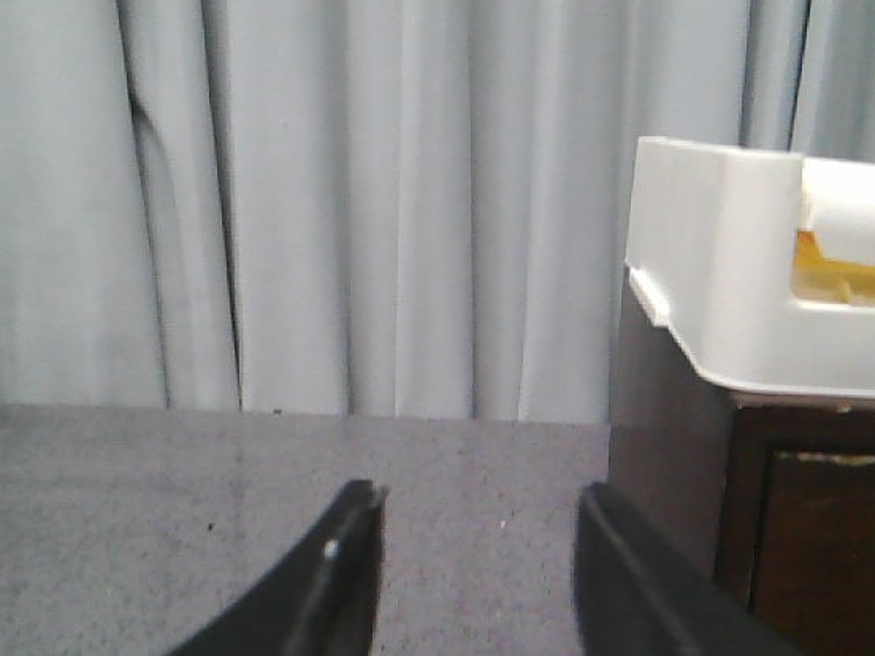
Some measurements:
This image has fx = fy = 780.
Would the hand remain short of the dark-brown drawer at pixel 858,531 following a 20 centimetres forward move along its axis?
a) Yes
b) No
b)
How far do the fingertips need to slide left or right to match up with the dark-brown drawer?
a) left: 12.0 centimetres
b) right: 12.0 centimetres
b)
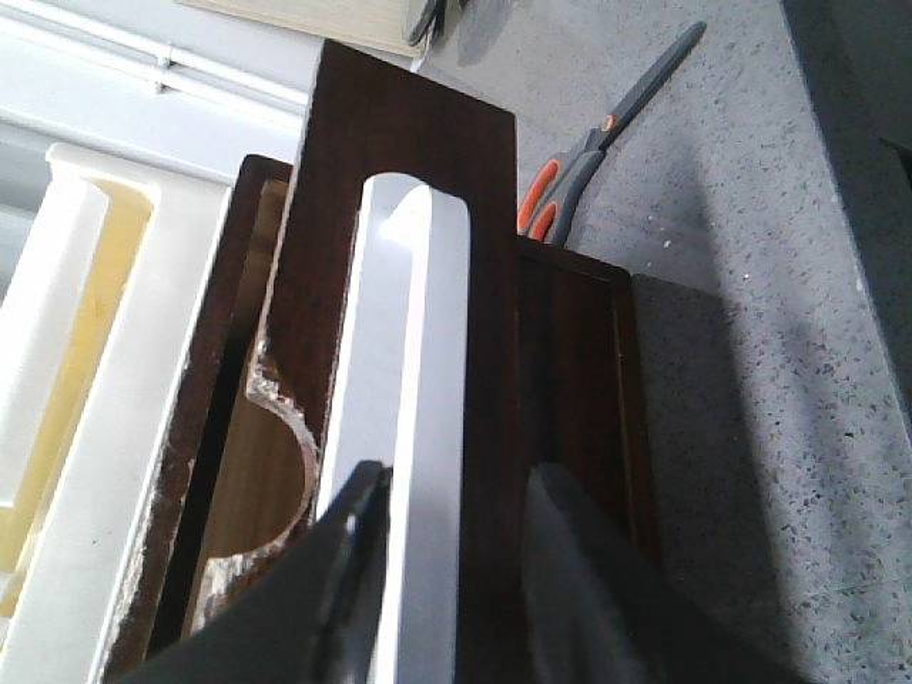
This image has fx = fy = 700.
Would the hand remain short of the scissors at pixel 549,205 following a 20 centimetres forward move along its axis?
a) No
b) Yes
b)
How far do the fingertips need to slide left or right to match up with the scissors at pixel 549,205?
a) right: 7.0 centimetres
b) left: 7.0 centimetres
a)
